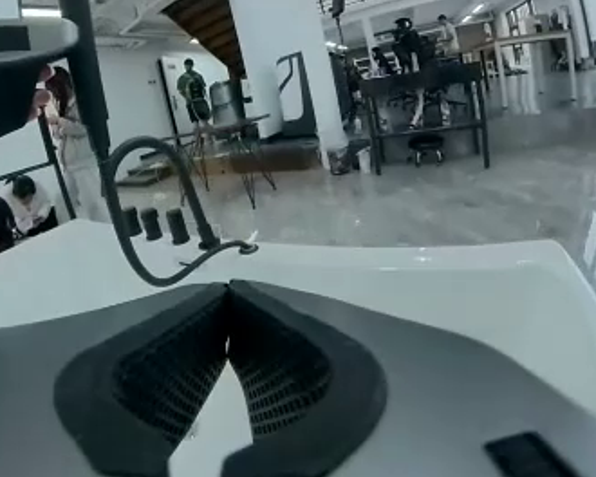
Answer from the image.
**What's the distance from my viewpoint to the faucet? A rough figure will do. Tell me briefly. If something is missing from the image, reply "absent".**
About 0.7 m.

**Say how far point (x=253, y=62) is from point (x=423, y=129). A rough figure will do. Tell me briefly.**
approx 2.1 m

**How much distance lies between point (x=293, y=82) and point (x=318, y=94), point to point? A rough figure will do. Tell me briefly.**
Best guess: 0.6 m.

